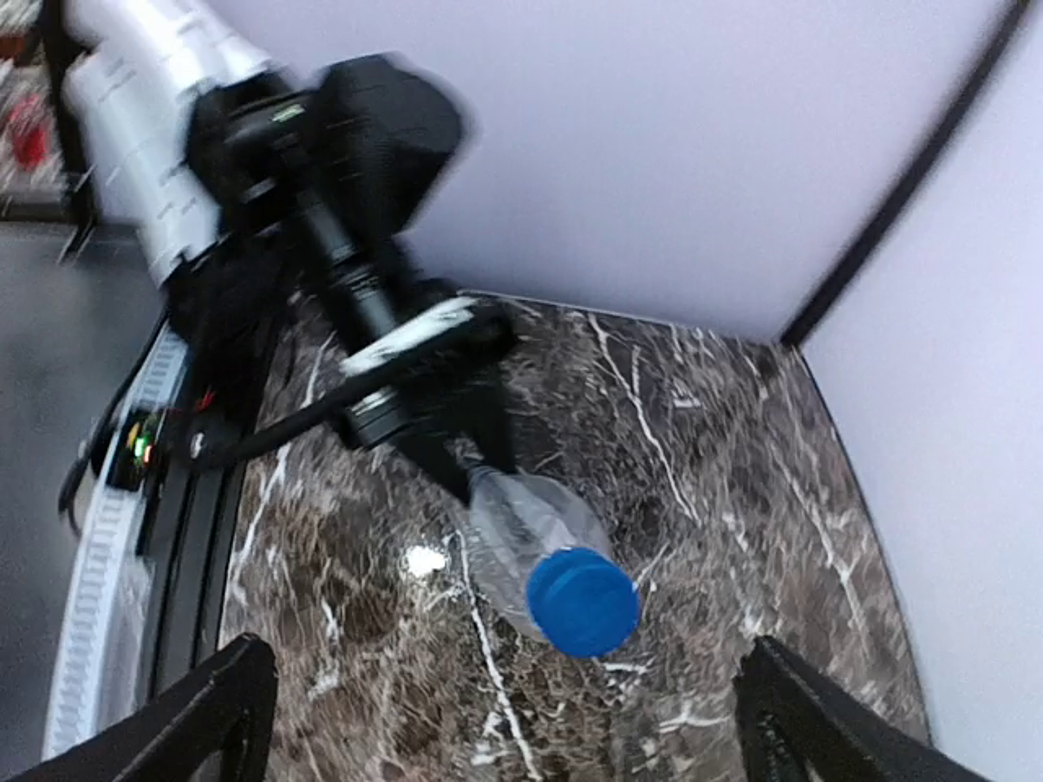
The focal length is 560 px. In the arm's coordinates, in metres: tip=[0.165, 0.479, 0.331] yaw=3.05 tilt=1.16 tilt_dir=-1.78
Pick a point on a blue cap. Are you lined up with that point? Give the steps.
Blue cap: at (584, 603)
Going straight down, the gripper lands at: (390, 752)
Error right in the image ~ 0.035 m
Error up in the image ~ 0.032 m
Image right, in the arm's axes = (cos(yaw), sin(yaw)) = (cos(3.05), sin(3.05)) = (-0.996, 0.091)
Image up, in the arm's axes = (-sin(yaw), cos(yaw)) = (-0.091, -0.996)
Move = error right * image right + error up * image up = 0.035 * (-0.996, 0.091) + 0.032 * (-0.091, -0.996) = (-0.038, -0.029) m
New position = tip + move = (0.165, 0.479) + (-0.038, -0.029) = (0.127, 0.450) m
Length of the move = sqrt((-0.038)**2 + (-0.029)**2) = 0.048 m
Lined up (within 0.02 m)? 0.048 >= 0.02, so no
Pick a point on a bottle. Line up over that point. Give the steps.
Bottle: at (509, 541)
Going straight down, the gripper lands at: (390, 752)
Error right in the image ~ 0.025 m
Error up in the image ~ 0.072 m
Image right, in the arm's axes = (cos(yaw), sin(yaw)) = (cos(3.05), sin(3.05)) = (-0.996, 0.091)
Image up, in the arm's axes = (-sin(yaw), cos(yaw)) = (-0.091, -0.996)
Move = error right * image right + error up * image up = 0.025 * (-0.996, 0.091) + 0.072 * (-0.091, -0.996) = (-0.031, -0.069) m
New position = tip + move = (0.165, 0.479) + (-0.031, -0.069) = (0.134, 0.410) m
Length of the move = sqrt((-0.031)**2 + (-0.069)**2) = 0.076 m
Lined up already (within 0.02 m)? 0.076 >= 0.02, so no
